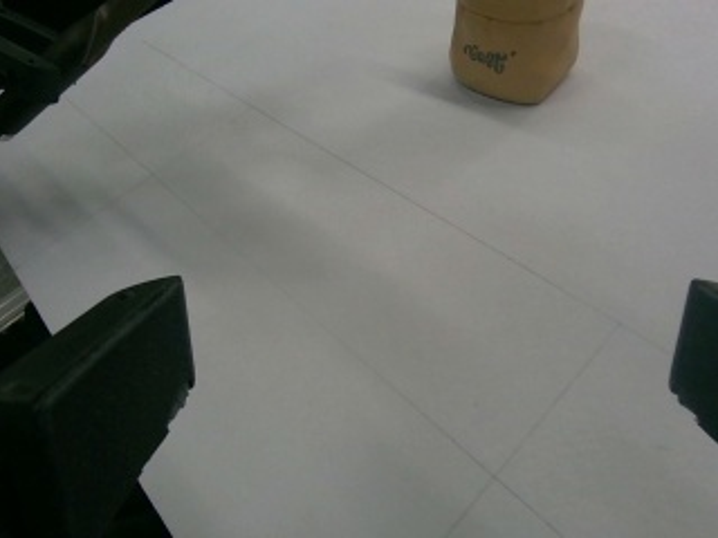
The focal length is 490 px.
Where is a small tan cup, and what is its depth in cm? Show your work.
Location: (512, 50)
Opposite edges: (449, 52), (577, 52)
Apparent span = 577 − 449 = 128 px
True span ≈ 8.2 cm
Distance = focal length × true span / apparent span = 490 × 8.2 / 128 = 31.4 cm
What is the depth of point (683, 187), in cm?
26.4
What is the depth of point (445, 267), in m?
0.261
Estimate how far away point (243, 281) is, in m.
0.279
